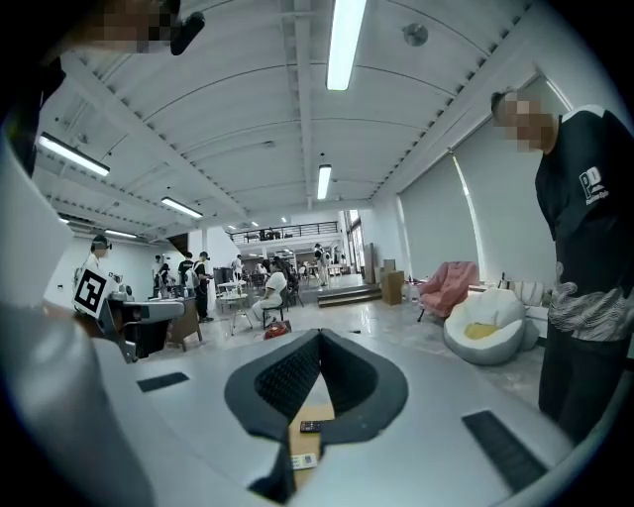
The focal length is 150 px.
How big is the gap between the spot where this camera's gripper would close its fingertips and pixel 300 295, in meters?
4.208

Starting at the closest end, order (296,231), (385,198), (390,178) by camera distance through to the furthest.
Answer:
1. (390,178)
2. (385,198)
3. (296,231)

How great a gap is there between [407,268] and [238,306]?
451.5 cm

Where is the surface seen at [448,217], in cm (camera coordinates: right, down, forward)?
(211.3, -61.0, 195.8)

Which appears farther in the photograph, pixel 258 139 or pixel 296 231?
pixel 296 231

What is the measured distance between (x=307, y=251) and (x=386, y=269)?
2671 millimetres

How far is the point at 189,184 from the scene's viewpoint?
87.91 inches

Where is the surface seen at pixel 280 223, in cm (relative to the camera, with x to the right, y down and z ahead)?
(-131.8, -107.4, 497.2)

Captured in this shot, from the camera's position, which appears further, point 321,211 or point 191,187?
point 321,211

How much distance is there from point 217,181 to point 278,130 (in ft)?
5.502

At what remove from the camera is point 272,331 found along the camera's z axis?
58.68 inches

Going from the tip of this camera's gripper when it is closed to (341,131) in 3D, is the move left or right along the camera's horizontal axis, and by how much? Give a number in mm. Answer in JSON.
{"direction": "right", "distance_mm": 317}

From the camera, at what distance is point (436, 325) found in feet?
5.597

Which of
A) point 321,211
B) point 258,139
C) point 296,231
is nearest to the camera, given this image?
point 258,139

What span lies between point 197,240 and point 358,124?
226.22 inches

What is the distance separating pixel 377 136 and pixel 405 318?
2.952 metres

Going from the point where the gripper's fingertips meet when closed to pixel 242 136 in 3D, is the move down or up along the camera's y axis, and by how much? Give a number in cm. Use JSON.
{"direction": "up", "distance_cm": 164.3}

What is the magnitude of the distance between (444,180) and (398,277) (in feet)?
6.832

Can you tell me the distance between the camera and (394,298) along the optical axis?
2.952 metres

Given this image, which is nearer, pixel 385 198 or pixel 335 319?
pixel 335 319

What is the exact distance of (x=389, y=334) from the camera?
1.814 m

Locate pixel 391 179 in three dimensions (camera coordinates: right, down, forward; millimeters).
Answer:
(1629, -1682, 2953)

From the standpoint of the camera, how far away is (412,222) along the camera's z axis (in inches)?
114.51

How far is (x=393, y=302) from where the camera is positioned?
2.946 meters

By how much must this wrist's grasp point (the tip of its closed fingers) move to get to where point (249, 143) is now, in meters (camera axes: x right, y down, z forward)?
(-0.985, -1.633, 1.602)

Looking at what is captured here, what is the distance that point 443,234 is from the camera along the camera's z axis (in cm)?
211.7

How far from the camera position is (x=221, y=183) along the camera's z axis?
2511 millimetres
